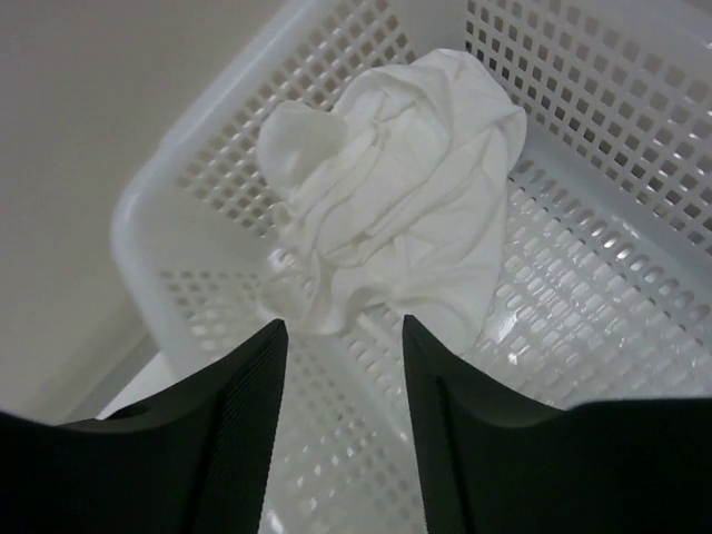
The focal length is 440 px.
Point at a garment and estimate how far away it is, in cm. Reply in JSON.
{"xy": [389, 180], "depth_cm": 27.3}
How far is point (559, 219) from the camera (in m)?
0.262
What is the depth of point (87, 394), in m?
0.376
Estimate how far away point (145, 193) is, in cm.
24.8
